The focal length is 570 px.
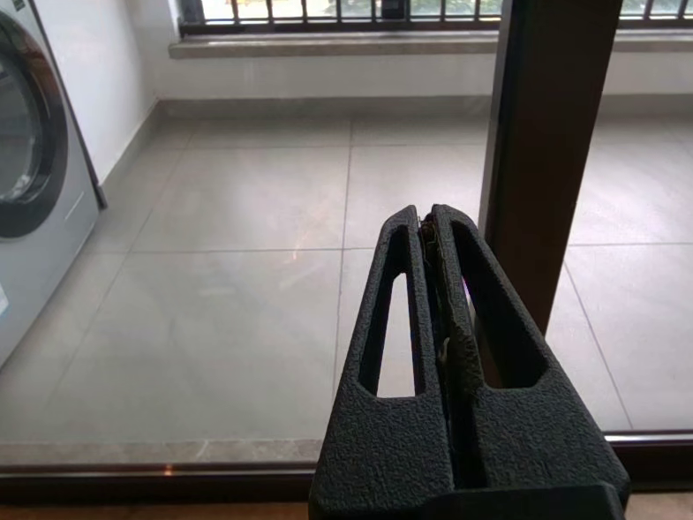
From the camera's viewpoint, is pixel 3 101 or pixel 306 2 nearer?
pixel 3 101

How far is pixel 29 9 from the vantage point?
133.2 cm

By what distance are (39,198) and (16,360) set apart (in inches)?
15.09

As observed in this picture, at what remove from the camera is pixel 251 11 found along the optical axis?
2088 millimetres

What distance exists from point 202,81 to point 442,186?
3.461 feet

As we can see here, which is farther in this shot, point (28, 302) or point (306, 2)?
point (306, 2)

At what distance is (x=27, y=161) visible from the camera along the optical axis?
4.373 ft

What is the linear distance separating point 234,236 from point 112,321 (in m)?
0.343

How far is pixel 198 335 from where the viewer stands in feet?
4.061

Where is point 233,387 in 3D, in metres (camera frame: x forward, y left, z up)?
(1.140, 0.221, -0.246)

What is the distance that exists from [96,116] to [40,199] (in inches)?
17.72

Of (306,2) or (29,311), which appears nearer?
(29,311)

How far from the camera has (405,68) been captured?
6.349 feet

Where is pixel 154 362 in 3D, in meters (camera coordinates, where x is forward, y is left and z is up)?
(1.212, 0.397, -0.209)

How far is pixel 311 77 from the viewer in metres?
2.022

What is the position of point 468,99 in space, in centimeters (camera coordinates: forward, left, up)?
(189.4, -41.1, 55.0)

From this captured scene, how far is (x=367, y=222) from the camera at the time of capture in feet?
4.787

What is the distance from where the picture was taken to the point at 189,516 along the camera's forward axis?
104.0cm

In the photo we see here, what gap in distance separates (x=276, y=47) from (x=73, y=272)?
105.2 centimetres

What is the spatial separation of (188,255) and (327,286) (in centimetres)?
36.1

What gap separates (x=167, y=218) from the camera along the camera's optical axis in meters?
1.493
